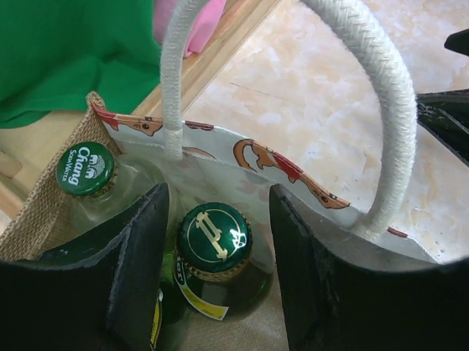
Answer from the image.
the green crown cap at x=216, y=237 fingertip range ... 3.7 cm
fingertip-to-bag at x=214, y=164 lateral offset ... left 0.3 cm
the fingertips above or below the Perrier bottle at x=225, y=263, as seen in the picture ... above
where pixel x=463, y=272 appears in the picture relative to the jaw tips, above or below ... below
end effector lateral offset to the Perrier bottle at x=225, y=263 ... right 0.2 cm
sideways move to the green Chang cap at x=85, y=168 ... left 6.1 cm
